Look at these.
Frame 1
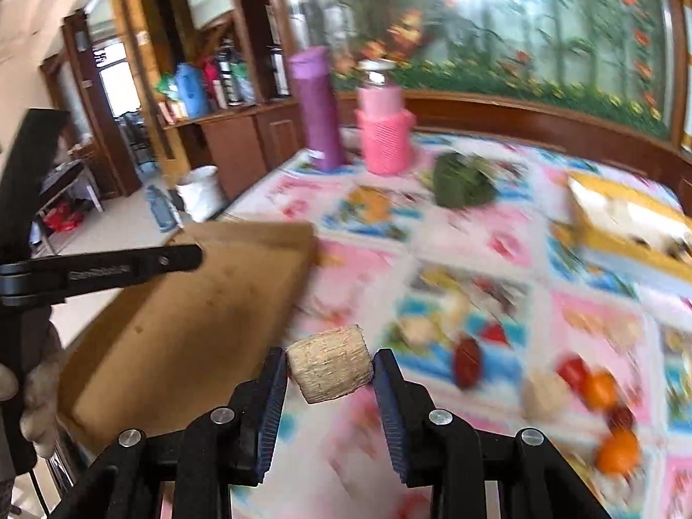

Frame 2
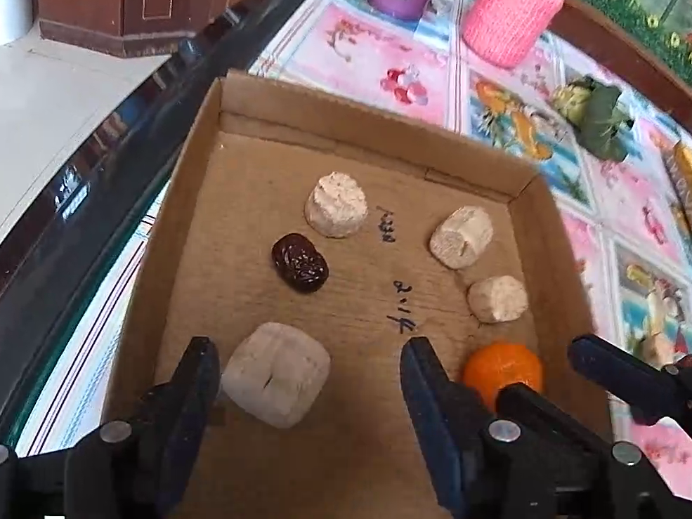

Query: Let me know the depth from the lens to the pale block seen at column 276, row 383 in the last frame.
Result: 13.6 centimetres
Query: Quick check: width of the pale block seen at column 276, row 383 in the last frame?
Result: 3.3 centimetres
